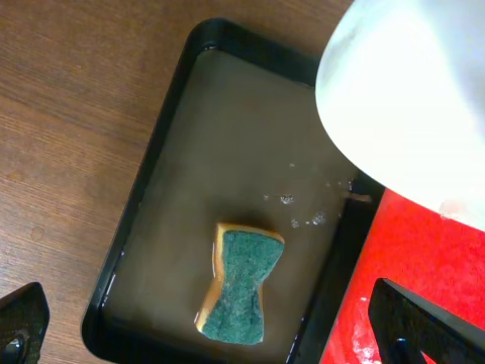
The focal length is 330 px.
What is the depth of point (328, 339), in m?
0.270
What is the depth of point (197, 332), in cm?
28.7
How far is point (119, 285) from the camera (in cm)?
27.8
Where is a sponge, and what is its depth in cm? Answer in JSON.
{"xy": [240, 278], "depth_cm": 26.4}
